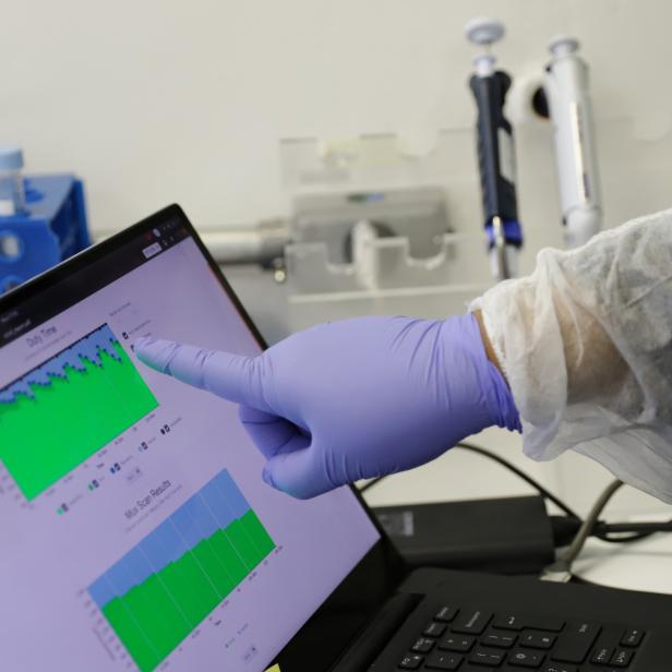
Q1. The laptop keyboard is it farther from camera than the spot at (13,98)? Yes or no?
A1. no

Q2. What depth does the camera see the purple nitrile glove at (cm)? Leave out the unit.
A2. 81.8

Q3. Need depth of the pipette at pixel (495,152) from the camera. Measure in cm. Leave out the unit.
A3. 121.5

